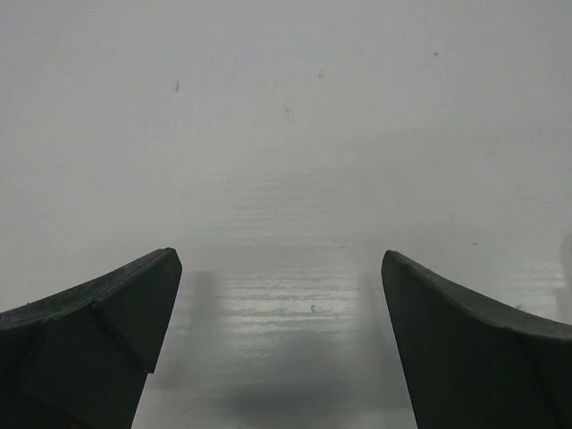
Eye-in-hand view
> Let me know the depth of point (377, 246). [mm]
around 185 mm
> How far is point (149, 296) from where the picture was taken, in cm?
around 12.4 cm
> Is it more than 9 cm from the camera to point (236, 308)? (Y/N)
Y
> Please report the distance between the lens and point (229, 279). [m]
around 0.182 m
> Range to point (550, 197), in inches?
around 7.5 in
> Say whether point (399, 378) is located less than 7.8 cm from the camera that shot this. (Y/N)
N
